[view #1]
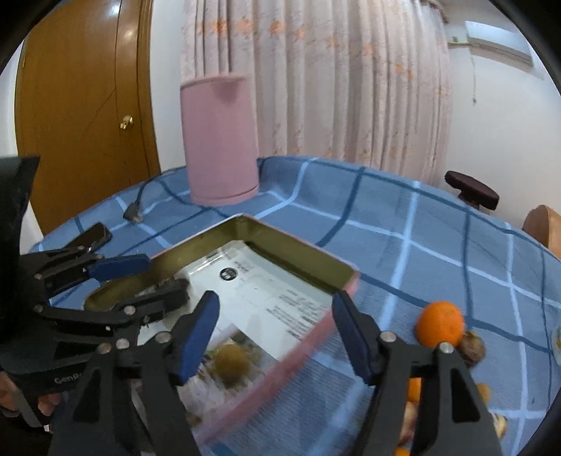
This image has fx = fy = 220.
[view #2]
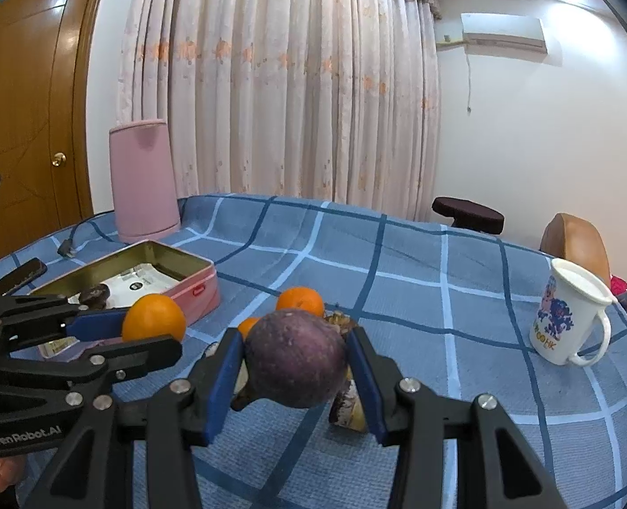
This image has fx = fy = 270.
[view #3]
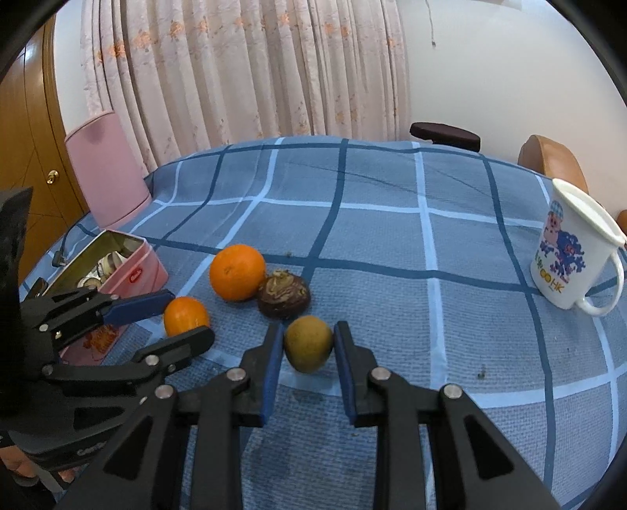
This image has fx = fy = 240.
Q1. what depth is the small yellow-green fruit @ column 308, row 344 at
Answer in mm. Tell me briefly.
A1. Looks like 109 millimeters.

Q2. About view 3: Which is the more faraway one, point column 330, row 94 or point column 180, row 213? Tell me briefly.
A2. Probably point column 330, row 94.

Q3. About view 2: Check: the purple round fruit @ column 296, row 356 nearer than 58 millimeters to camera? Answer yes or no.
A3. No.

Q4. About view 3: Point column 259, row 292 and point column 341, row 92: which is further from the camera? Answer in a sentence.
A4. Point column 341, row 92 is further away.

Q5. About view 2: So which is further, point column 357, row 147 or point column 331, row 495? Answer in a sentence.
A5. Point column 357, row 147 is farther.

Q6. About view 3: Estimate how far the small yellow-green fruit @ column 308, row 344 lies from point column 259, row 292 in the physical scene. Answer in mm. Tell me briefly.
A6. About 72 millimeters, straight-line.

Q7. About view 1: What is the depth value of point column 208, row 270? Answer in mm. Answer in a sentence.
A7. It's about 223 millimeters away.

